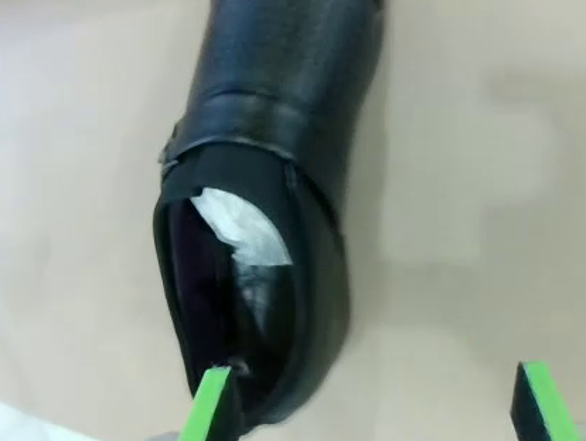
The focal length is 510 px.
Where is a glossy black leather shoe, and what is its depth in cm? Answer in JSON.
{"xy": [254, 170], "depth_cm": 17.4}
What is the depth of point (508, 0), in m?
0.221
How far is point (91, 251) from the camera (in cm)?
31.6
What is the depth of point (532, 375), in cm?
12.3
